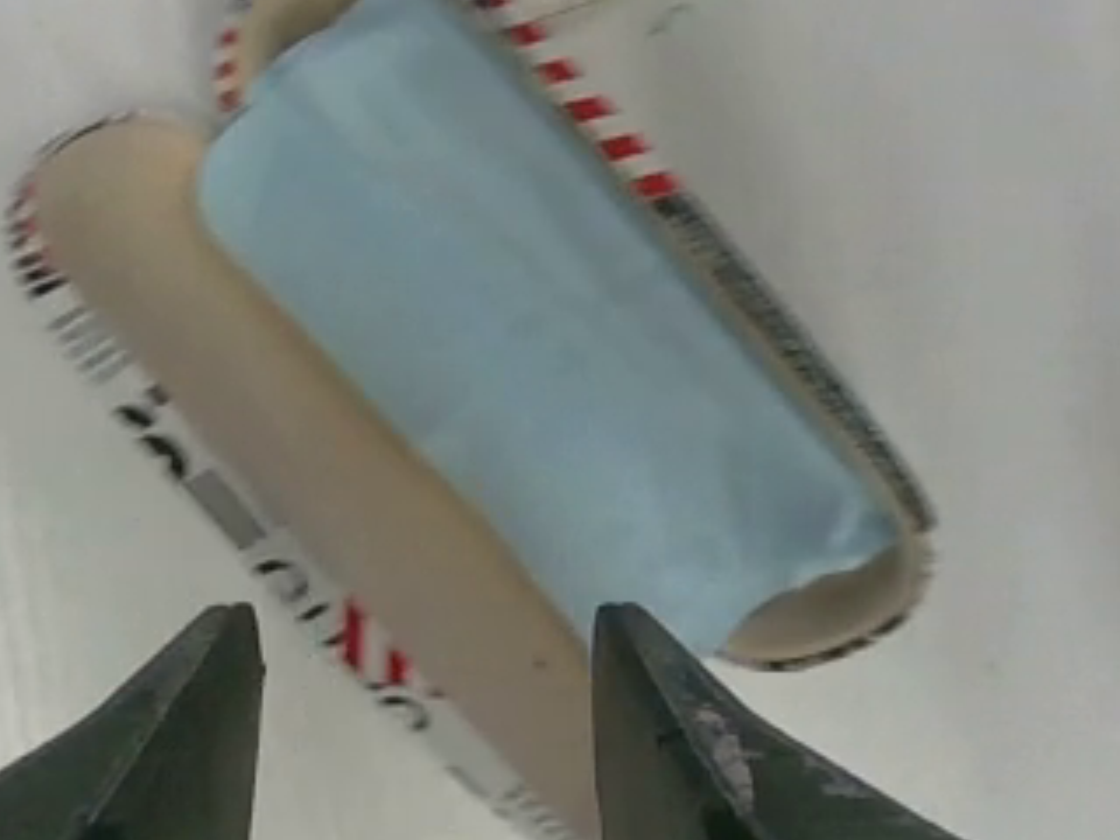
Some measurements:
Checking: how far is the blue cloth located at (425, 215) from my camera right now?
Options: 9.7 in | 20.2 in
9.7 in

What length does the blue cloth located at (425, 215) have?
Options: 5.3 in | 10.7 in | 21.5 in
5.3 in

